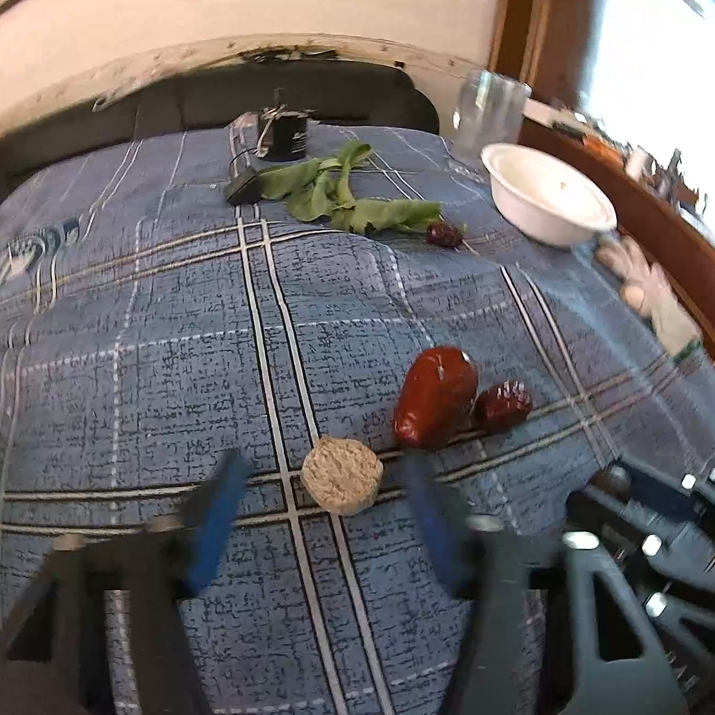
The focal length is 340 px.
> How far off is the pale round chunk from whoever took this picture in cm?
10.7 cm
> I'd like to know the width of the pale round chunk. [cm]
2.7 cm
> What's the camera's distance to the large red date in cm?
12.1 cm
